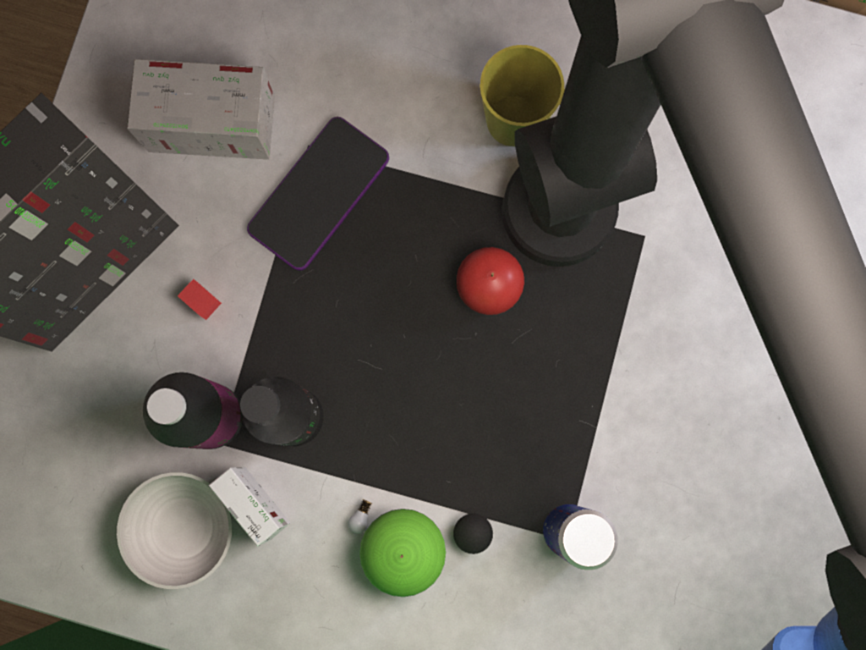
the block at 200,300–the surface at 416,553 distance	337 millimetres
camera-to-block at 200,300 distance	1071 millimetres
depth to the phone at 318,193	1102 millimetres
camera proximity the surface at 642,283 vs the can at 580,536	The can at 580,536
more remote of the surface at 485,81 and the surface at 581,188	The surface at 485,81
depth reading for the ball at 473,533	1026 millimetres
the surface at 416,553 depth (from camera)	989 millimetres
